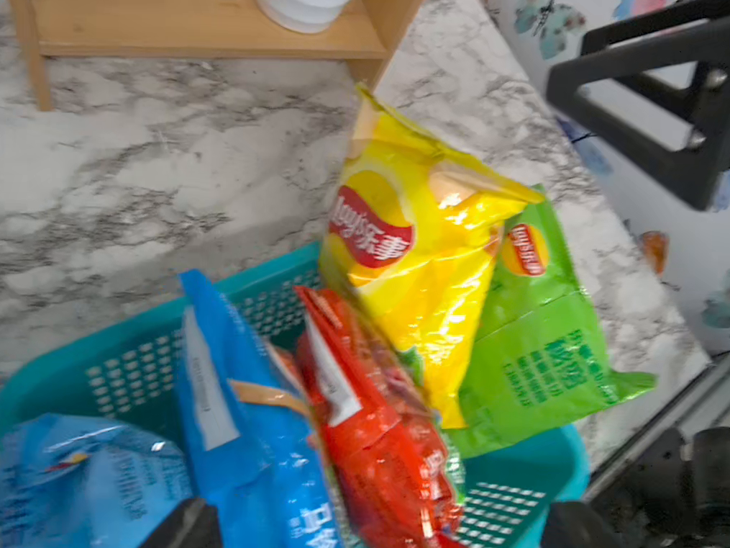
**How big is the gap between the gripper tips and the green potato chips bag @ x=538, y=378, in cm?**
27.4 centimeters

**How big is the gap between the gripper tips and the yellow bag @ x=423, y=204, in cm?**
21.3 centimeters

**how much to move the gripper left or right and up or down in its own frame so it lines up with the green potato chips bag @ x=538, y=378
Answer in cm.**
right by 11.3 centimeters, down by 14.4 centimeters

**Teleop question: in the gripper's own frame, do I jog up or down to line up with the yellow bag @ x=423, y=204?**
down

